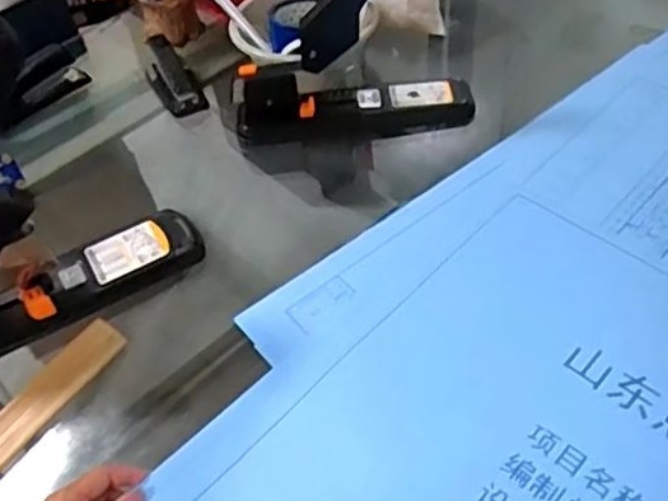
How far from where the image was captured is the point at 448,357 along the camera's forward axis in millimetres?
653

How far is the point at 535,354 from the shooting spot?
648 millimetres

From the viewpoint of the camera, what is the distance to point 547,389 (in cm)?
62.1

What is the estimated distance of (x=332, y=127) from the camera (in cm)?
91.5

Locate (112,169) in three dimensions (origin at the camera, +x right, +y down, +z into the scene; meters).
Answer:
(-0.453, -0.166, 1.465)

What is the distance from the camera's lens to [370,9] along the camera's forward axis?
94.4 centimetres

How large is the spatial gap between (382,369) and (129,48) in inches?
31.10

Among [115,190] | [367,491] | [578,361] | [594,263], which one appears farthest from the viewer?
[115,190]

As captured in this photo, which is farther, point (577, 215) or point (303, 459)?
point (577, 215)

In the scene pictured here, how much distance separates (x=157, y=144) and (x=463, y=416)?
5.537ft

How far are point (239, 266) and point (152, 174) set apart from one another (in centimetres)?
49.0

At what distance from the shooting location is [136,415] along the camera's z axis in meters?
1.631

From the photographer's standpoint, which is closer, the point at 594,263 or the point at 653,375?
the point at 653,375

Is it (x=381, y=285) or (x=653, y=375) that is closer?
(x=653, y=375)

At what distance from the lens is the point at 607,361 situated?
2.074 feet

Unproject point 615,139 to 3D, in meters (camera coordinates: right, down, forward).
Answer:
(0.325, -0.129, 0.816)

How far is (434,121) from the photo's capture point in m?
0.928

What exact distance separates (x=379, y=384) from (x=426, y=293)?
11.3 centimetres

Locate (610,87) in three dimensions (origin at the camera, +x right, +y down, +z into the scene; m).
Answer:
(0.343, -0.203, 0.875)

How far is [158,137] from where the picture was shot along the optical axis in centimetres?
211.0

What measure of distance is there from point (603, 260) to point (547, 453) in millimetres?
221

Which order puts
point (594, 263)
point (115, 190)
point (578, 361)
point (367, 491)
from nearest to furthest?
point (367, 491)
point (578, 361)
point (594, 263)
point (115, 190)

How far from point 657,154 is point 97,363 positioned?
25.24 inches
